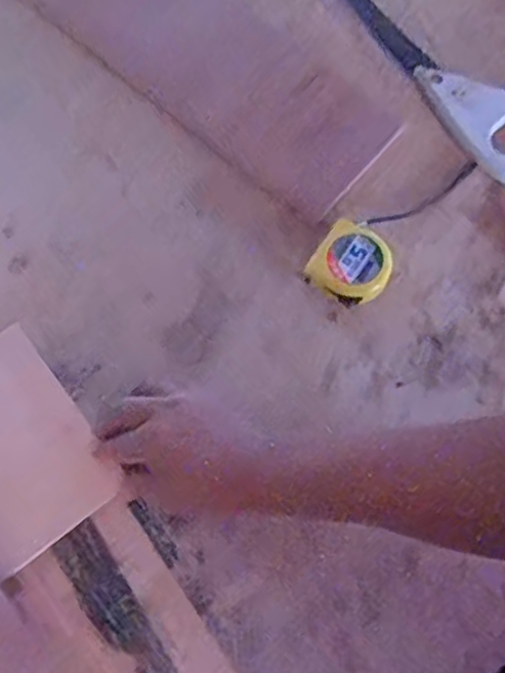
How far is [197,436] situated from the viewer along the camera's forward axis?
1.859ft

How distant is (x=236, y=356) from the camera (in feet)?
1.926

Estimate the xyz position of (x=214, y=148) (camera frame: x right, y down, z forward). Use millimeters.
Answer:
(-35, -175, 650)

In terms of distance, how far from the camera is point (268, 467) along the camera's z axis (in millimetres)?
564

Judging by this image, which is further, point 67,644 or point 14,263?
point 14,263

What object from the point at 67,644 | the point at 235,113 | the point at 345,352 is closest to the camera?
the point at 67,644

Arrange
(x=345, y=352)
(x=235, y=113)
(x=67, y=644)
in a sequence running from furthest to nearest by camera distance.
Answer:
(x=235, y=113) > (x=345, y=352) > (x=67, y=644)

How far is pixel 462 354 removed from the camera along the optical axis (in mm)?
608

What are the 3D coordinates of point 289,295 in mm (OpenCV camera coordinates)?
(32, -35, 604)

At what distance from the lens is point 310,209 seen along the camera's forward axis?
2.091 feet

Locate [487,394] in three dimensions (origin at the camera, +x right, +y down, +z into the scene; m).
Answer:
(0.198, 0.049, 0.598)

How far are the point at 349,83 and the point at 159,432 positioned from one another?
1.206ft

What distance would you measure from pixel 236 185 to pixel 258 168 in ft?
0.091

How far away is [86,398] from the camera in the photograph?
1.898 feet

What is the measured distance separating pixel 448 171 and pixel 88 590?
18.69 inches

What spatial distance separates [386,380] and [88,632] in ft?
1.024

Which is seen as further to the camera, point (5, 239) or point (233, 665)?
point (5, 239)

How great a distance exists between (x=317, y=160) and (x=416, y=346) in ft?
0.638

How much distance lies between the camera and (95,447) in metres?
0.569

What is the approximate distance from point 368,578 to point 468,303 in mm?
249

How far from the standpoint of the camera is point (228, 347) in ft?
1.934

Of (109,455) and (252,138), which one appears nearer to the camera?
(109,455)

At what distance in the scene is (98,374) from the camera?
580mm
